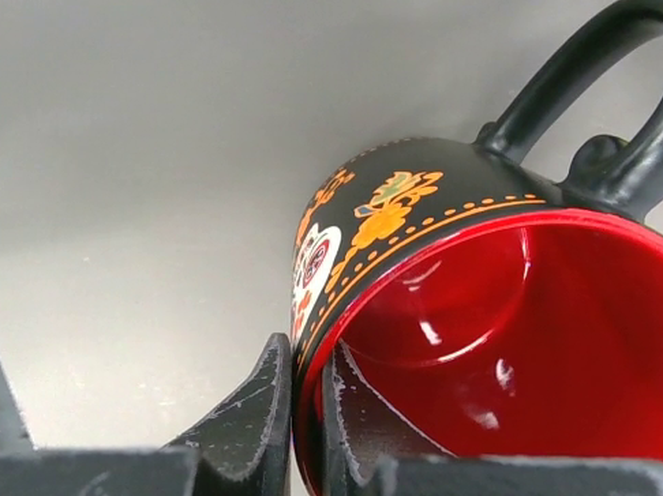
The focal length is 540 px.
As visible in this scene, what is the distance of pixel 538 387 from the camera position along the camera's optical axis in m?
0.170

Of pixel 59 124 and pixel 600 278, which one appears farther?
pixel 59 124

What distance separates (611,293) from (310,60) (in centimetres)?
13.8

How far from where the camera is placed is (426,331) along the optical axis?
193 mm

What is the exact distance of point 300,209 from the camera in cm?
22.4

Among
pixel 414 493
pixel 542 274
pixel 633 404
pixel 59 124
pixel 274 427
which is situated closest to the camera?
pixel 414 493

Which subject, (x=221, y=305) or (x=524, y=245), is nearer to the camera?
(x=524, y=245)

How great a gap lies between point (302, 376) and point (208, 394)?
137 mm

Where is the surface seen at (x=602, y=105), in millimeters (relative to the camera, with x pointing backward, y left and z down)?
(-228, -115, -60)

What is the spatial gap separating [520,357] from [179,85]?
16.2 centimetres

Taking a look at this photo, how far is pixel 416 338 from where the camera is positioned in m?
0.193

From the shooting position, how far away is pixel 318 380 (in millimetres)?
104

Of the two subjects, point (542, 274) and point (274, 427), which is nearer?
point (274, 427)

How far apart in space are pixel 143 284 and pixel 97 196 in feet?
0.130

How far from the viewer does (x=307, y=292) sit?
0.131 m

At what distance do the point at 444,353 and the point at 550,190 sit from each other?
92 mm

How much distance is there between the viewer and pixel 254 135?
21.6 cm

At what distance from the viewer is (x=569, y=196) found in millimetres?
113

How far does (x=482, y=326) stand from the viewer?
19.3cm

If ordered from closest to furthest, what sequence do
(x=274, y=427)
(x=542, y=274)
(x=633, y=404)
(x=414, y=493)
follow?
1. (x=414, y=493)
2. (x=274, y=427)
3. (x=633, y=404)
4. (x=542, y=274)

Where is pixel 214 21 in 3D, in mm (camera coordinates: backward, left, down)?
(-206, 44, -86)

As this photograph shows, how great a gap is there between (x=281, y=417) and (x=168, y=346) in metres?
0.155

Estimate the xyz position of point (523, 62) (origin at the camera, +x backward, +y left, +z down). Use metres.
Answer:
(-0.221, -0.078, -0.076)
